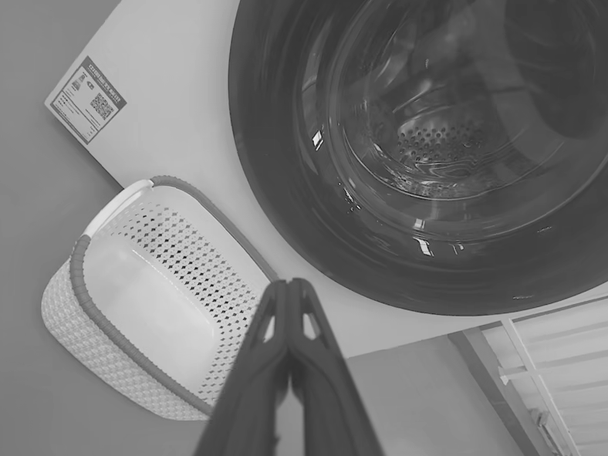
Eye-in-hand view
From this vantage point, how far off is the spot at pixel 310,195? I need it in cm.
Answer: 43.6
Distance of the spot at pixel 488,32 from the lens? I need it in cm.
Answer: 35.7
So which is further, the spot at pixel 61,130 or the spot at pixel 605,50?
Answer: spot at pixel 61,130
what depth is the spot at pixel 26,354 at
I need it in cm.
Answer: 38.5
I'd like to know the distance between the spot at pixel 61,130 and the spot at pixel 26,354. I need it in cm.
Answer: 29.9
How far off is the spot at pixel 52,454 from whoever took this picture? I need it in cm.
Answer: 37.0
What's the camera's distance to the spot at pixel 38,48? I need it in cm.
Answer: 53.1
